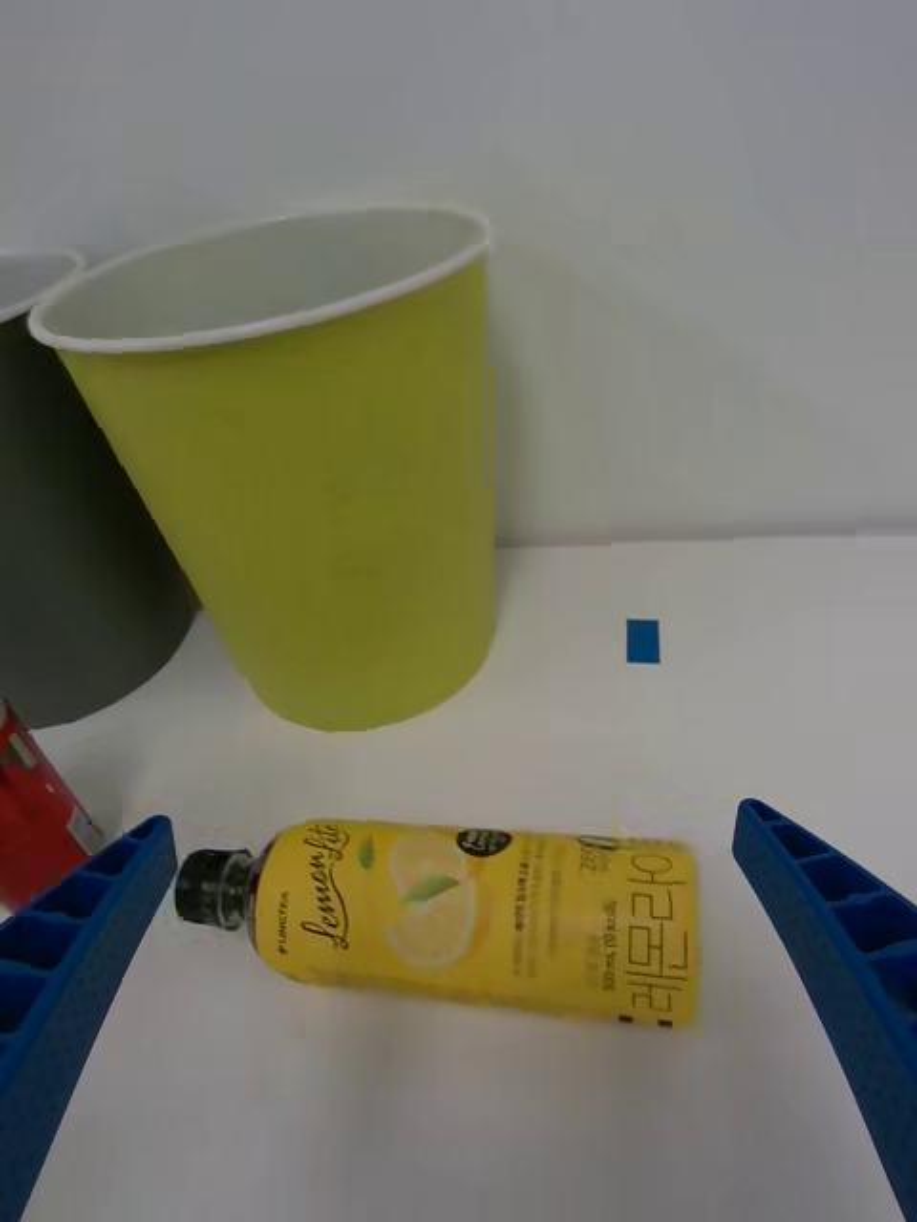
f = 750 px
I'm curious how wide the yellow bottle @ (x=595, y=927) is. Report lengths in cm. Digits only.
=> 5.9
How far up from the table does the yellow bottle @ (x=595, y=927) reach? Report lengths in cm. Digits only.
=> 6.4
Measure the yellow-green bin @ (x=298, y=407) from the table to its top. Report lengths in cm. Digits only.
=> 22.8
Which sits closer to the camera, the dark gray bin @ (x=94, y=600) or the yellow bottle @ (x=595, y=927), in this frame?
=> yellow bottle
